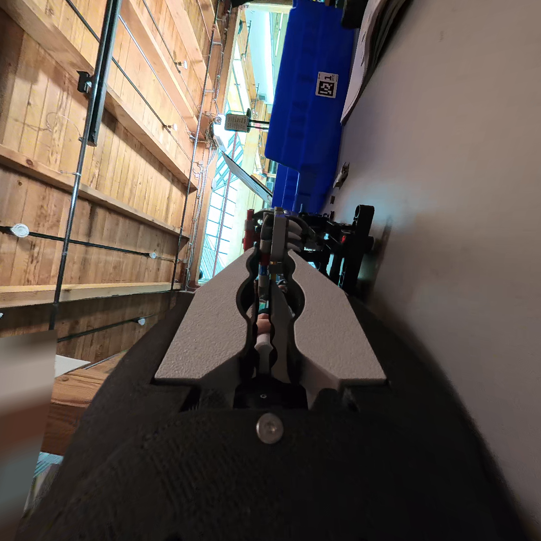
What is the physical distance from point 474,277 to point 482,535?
5.3cm

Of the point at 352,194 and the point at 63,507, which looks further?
the point at 352,194

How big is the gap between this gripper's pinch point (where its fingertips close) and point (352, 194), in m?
0.108

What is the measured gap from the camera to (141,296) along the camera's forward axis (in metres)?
4.397

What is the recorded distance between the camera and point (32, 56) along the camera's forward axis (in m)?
2.161

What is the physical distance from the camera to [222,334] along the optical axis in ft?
0.249

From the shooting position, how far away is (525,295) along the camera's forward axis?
0.159 ft

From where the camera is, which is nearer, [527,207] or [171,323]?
[527,207]

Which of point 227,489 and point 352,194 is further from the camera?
point 352,194

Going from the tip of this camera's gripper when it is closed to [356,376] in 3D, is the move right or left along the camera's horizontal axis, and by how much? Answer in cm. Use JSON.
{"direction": "right", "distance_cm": 2.4}

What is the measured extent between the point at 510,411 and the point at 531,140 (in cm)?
6.1

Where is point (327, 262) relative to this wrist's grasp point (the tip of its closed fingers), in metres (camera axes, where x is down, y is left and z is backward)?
(0.008, -0.042, -0.017)

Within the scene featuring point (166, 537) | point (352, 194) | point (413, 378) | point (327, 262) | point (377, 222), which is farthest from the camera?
point (352, 194)

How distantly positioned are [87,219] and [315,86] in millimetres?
3694

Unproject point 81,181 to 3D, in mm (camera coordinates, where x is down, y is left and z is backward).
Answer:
(-1122, 2372, -2854)

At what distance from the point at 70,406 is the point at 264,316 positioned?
2.498 feet

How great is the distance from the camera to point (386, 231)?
12.3 cm

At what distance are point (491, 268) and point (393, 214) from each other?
0.219 ft

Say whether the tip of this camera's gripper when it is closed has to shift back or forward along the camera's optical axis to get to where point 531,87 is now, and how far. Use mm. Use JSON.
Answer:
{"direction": "back", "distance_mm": 98}

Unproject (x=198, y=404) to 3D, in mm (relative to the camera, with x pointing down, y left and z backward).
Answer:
(37, 20, -62)

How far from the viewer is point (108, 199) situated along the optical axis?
2936mm

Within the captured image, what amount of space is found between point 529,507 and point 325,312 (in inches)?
2.30

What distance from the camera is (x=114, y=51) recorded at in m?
3.001

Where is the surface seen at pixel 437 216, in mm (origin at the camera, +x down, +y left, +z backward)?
(-20, -60, -82)

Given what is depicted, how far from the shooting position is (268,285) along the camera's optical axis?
0.500 ft

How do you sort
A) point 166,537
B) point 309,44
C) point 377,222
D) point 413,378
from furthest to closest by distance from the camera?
point 309,44 > point 377,222 > point 413,378 > point 166,537

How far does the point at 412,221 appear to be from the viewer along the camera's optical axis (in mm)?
99
